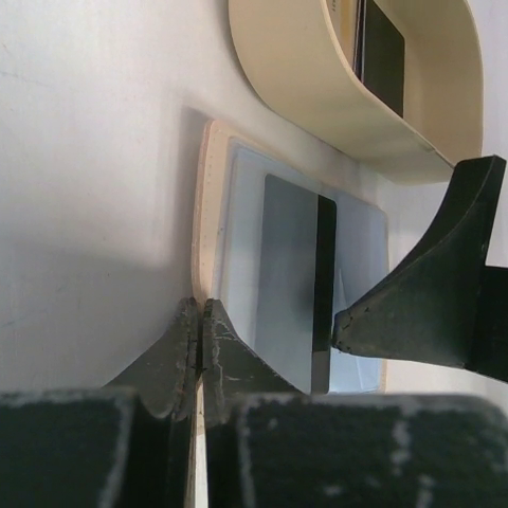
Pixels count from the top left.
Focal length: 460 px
**State the distance between the gripper fingertips and the dark card at column 290, row 275.
A: 3.5cm
B: 5.0cm**
B: 5.0cm

**Does the ray from the fingers go within 2.3cm of the tan oval tray at column 306, row 95?
A: No
B: Yes**
A: No

**From the wrist camera view, how far is the light blue card at column 242, row 243 from the fingertips?
A: 3.0cm
B: 1.5cm**
A: 3.0cm

**How far forward must the end effector still travel before its fingertips draw even with the tan card holder at column 206, row 201?
A: 1.6cm
B: 3.0cm**
B: 3.0cm

**How far left/right must the TCP travel to sit in line with the tan card holder at column 206, row 201?**
0.2cm to the right

**Ignoring left-right and up-down, how far ahead of the fingers along the gripper's pointing direction is the tan oval tray at column 306, row 95?
A: 4.8cm
B: 7.4cm**
B: 7.4cm

